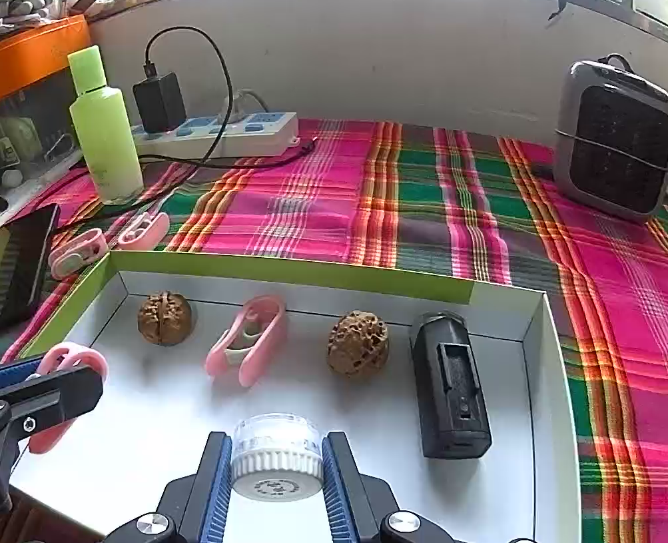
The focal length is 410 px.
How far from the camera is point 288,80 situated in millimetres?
535

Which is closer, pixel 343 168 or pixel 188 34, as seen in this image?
pixel 343 168

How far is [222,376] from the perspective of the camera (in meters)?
0.187

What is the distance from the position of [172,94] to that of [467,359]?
1.382ft

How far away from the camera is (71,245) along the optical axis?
268 mm

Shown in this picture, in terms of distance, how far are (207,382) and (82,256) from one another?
16.5 centimetres

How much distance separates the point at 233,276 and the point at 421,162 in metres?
0.245

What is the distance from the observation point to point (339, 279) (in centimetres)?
20.0

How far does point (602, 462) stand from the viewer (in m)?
0.143

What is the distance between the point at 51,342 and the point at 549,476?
23.9 cm

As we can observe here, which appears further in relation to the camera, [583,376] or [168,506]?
[583,376]

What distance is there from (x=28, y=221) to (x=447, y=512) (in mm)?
406

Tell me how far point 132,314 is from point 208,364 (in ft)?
0.259

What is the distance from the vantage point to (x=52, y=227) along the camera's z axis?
11.87 inches

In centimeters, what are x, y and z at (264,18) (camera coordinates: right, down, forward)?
(-7.9, -35.4, 48.6)

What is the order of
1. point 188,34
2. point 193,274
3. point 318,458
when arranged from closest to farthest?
point 318,458
point 193,274
point 188,34

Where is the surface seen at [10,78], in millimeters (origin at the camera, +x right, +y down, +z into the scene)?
(-389, -275, 361)

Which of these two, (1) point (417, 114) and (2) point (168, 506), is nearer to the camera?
(2) point (168, 506)

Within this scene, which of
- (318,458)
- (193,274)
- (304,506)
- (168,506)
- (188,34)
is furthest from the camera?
(188,34)

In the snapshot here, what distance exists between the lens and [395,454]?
6.09 inches

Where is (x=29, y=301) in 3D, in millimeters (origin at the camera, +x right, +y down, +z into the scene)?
(-210, 13, 229)

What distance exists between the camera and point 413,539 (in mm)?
66

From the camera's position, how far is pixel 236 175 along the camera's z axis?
36.8 centimetres
